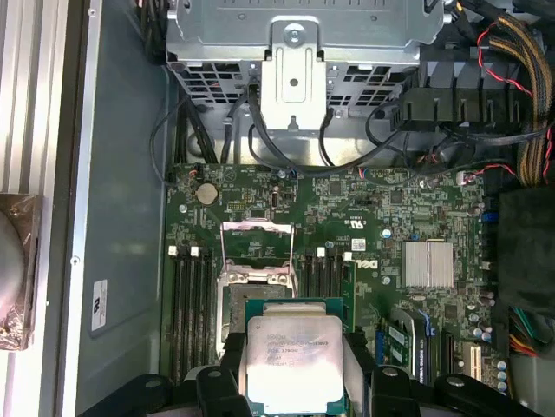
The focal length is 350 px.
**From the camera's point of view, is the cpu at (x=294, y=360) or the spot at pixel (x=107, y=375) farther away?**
The spot at pixel (x=107, y=375) is further.

